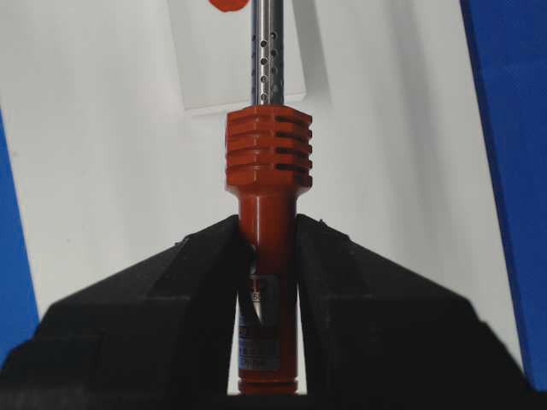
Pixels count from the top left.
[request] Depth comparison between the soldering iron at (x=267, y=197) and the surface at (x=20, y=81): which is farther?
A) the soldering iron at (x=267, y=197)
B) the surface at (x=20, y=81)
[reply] B
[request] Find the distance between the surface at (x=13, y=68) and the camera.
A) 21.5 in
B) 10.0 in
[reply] B
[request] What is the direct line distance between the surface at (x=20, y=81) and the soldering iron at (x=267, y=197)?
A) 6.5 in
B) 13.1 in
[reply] A
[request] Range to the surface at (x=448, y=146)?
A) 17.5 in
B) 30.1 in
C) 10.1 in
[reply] C
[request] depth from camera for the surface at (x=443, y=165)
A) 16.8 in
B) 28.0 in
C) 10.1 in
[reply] C
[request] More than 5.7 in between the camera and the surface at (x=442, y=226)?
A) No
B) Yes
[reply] B
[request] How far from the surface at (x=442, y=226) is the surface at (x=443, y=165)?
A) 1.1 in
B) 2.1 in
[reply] A
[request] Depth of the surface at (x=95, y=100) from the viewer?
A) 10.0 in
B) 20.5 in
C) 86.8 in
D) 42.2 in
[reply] A
